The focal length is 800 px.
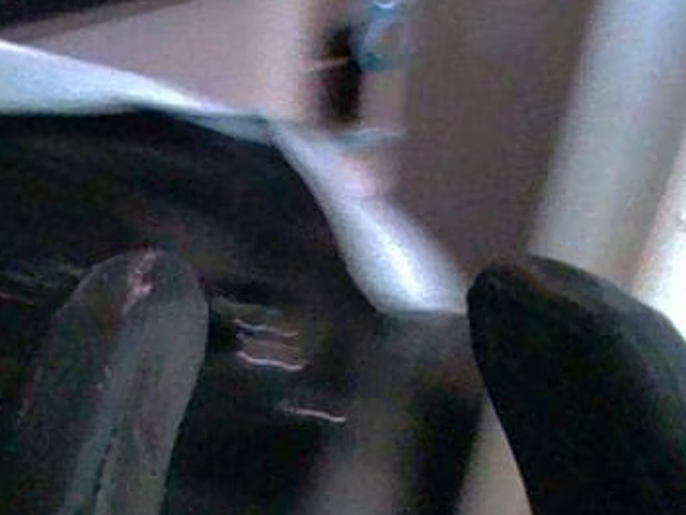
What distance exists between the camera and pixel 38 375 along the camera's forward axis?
0.223ft

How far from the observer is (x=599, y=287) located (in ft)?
0.279

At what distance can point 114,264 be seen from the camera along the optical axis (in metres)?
0.085

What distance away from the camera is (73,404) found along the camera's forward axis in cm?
6.5

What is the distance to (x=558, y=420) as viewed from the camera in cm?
8.2

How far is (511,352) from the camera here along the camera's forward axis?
0.093m

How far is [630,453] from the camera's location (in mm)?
70

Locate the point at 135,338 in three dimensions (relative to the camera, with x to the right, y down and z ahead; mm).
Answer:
(-20, 8, 75)

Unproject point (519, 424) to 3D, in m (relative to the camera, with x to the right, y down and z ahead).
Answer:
(0.019, 0.018, 0.090)

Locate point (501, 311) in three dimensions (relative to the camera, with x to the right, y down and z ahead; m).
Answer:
(0.018, 0.006, 0.095)

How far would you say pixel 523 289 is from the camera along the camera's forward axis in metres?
0.092

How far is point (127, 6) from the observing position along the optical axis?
82.9cm
